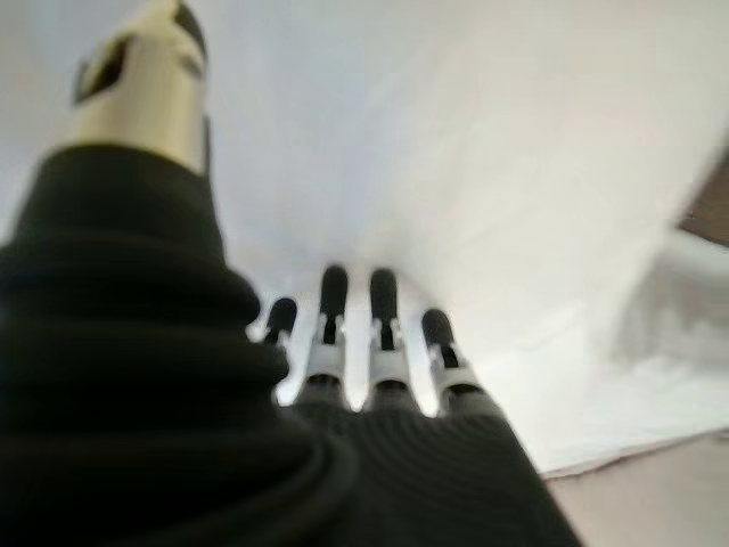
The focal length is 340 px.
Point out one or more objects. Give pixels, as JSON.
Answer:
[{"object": "sheet", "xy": [478, 171]}]

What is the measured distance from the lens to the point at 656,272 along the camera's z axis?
0.883ft

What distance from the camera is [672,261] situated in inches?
10.83

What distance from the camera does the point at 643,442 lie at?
1.298 ft
